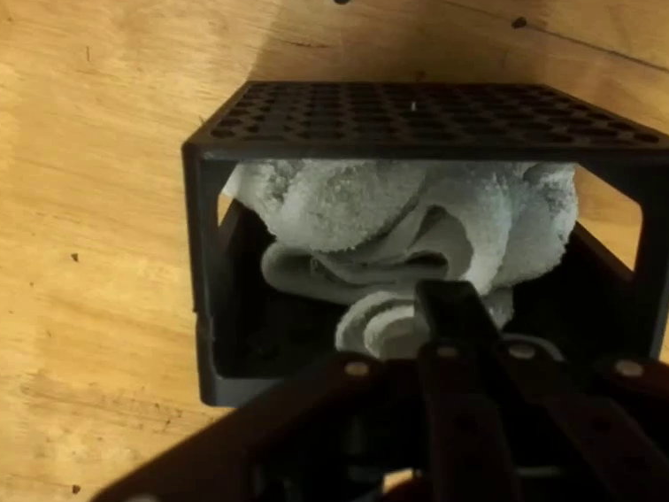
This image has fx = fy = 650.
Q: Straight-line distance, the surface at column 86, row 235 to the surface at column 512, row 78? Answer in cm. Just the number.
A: 21.5
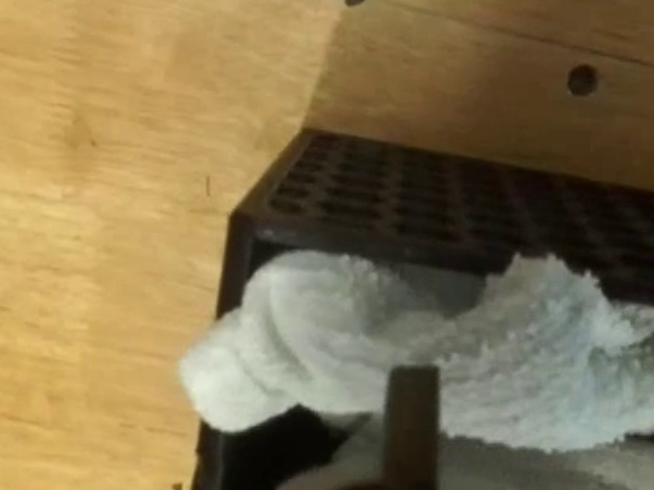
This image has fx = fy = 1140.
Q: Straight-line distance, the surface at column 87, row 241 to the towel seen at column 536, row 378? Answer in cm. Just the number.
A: 19.8
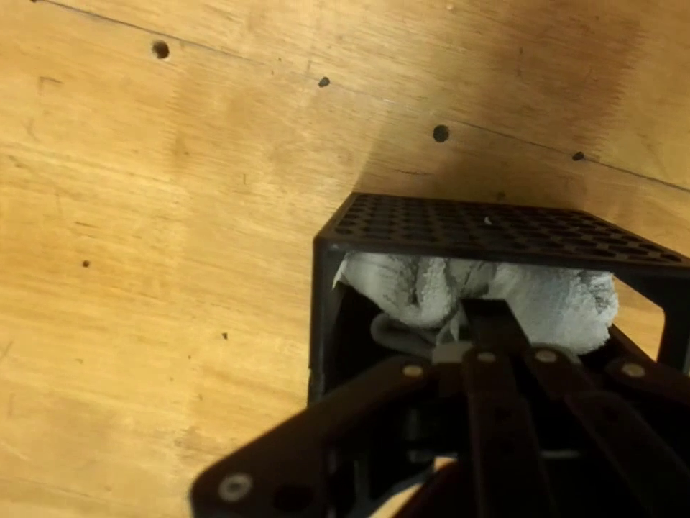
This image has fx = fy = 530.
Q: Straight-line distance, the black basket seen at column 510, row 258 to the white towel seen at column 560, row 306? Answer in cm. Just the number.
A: 3.4
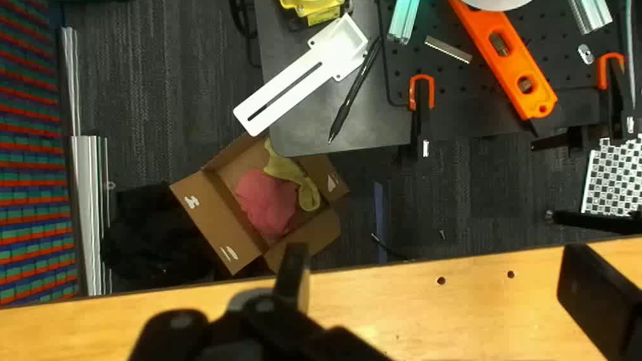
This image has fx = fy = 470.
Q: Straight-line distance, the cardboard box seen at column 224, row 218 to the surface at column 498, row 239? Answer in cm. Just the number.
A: 86.4
